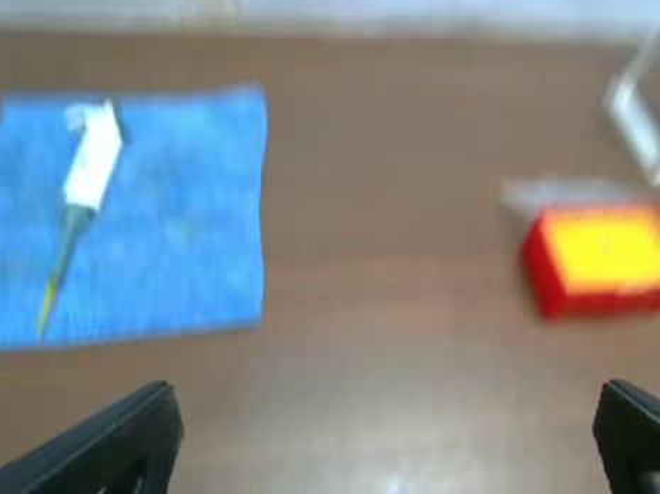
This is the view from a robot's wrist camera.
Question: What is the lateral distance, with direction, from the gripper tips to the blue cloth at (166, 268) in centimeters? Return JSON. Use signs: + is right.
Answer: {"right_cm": -21.4}

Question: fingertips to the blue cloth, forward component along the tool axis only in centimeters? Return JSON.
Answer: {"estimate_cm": 28.6}

